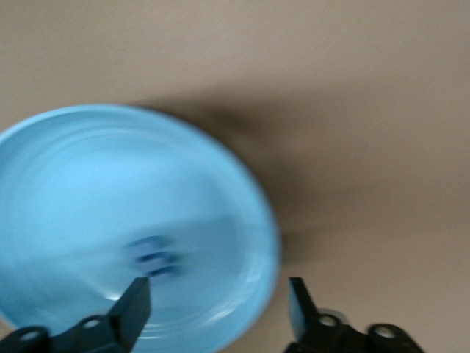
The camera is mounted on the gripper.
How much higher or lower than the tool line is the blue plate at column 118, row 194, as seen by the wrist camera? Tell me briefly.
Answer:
Target offset 5.0 cm up.
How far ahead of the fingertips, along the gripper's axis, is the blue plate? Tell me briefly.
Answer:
Roughly 2.8 cm ahead of the tips.
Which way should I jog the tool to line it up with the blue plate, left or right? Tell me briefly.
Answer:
Left, I think.
